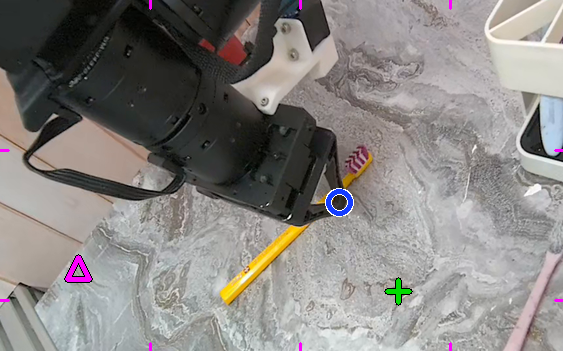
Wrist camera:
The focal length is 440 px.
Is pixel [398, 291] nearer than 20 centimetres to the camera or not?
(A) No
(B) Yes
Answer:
(A)
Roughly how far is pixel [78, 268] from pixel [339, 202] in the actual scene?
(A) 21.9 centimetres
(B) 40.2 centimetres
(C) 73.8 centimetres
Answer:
(B)
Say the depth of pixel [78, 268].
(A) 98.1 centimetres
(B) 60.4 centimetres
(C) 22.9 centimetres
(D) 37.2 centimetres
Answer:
(B)
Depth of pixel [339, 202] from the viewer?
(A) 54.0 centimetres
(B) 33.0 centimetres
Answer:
(B)
